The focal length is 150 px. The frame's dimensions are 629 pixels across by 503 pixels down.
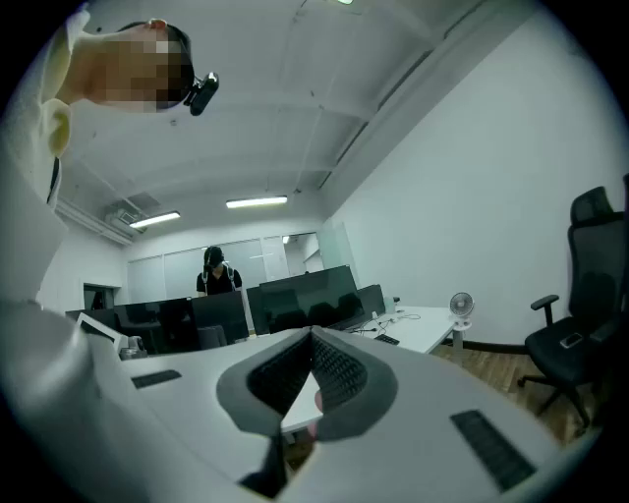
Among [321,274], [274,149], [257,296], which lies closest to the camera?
[321,274]

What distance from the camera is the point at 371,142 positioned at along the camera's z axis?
2046 millimetres

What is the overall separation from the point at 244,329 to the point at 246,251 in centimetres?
247.6

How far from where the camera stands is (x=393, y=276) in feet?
6.38

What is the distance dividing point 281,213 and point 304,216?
1.909ft

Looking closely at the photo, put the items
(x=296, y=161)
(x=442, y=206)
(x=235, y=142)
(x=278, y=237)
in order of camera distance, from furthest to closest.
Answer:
(x=278, y=237) > (x=296, y=161) > (x=235, y=142) > (x=442, y=206)

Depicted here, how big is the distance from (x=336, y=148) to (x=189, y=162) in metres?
2.97

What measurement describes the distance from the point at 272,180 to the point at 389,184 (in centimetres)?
261.0

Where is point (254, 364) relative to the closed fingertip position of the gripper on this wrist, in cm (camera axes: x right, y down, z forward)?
(-2.0, -0.2, -5.0)

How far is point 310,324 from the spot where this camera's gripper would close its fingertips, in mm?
778

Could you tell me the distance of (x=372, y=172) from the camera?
2034mm

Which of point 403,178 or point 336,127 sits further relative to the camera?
point 336,127

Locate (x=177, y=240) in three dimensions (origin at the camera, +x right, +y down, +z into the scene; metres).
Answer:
(-3.081, -0.326, 2.686)

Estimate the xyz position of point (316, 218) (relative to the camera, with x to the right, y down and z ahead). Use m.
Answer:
(0.111, -0.946, 3.845)

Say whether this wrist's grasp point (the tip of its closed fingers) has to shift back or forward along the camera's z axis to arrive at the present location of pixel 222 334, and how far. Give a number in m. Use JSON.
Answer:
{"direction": "forward", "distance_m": 0.678}

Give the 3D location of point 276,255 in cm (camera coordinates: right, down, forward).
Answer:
(-82.1, 3.5, 332.5)

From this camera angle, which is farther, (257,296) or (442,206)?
(442,206)

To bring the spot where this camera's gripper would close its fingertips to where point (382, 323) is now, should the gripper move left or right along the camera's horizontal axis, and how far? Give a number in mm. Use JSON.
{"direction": "right", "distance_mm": 488}

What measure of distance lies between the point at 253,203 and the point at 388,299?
9.059 ft

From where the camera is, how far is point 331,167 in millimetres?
3123

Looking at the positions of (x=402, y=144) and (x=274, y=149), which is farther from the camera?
(x=274, y=149)

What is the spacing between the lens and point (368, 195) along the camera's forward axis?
87.62 inches

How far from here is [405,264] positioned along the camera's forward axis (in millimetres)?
1735

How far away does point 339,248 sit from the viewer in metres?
3.00

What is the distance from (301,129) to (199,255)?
3255 mm

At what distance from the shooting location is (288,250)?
12.939ft

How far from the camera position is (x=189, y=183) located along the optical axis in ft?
7.93
